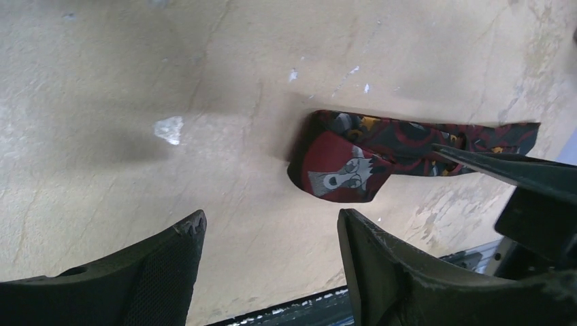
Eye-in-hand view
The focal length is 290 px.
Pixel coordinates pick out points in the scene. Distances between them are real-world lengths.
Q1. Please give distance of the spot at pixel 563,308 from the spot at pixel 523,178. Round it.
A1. approximately 0.17 m

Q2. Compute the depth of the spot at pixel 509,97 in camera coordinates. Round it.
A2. approximately 0.37 m

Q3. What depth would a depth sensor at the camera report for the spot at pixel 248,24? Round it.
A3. approximately 0.16 m

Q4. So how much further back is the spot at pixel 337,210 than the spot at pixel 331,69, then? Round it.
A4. approximately 0.08 m

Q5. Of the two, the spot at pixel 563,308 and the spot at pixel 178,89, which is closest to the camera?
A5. the spot at pixel 563,308

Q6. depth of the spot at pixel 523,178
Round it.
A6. approximately 0.17 m

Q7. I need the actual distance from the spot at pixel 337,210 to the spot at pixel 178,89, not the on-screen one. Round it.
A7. approximately 0.18 m

